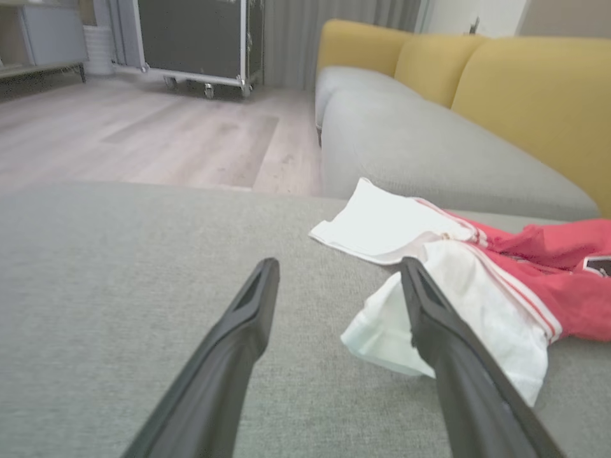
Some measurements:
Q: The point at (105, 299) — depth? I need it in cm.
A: 20.3cm
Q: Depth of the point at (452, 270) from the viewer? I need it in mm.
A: 171mm
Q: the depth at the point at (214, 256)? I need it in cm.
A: 24.9cm
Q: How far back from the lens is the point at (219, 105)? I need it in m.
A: 2.302m
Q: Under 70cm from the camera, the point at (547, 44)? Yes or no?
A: no
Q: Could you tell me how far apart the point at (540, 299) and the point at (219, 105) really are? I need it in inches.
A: 95.9in
